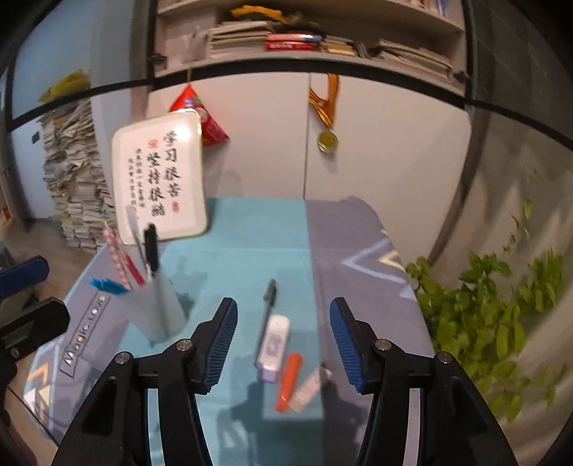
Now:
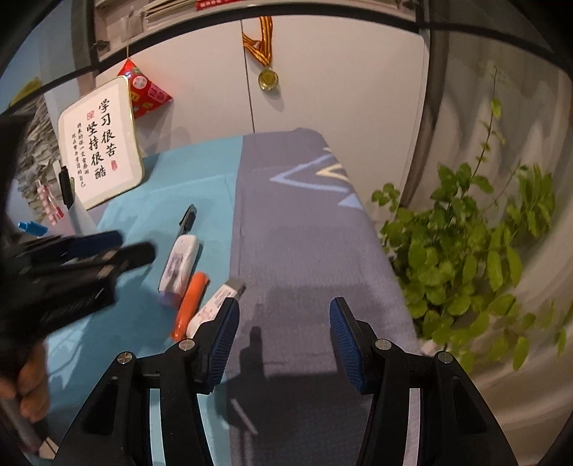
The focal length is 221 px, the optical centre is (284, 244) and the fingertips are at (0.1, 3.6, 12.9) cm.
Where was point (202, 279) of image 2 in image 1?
[298, 360]
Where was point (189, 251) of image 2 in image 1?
[286, 333]
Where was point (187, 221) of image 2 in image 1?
[271, 297]
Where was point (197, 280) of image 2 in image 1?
[294, 361]
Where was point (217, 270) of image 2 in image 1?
[308, 351]
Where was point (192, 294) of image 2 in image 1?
[291, 373]
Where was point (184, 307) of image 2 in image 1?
[285, 384]
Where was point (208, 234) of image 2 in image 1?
[294, 313]
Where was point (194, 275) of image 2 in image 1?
[289, 355]
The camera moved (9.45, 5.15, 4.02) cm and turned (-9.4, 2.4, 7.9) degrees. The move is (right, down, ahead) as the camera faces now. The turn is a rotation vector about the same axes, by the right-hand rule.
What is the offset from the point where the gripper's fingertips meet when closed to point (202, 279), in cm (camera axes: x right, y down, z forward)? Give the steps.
In image 1: (298, 360)
Lens distortion: too large to triangulate
Estimated depth ≈ 18.7 cm
Right of the camera ≈ -7.4 cm
Down from the camera ≈ 3.1 cm
Offset = (right, down, depth) - fingertips = (-7.4, 3.1, 18.7) - (0.1, 3.6, 12.9) = (-7.5, -0.5, 5.8) cm
Would the fingertips close on that exact spot? no
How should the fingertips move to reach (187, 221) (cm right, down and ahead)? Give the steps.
In image 1: (271, 297)
Lens distortion: too large to triangulate
Estimated depth ≈ 24.4 cm
Right of the camera ≈ -11.6 cm
Down from the camera ≈ -2.8 cm
Offset = (right, down, depth) - fingertips = (-11.6, -2.8, 24.4) - (0.1, 3.6, 12.9) = (-11.7, -6.4, 11.5) cm
Would the fingertips close on that exact spot? no
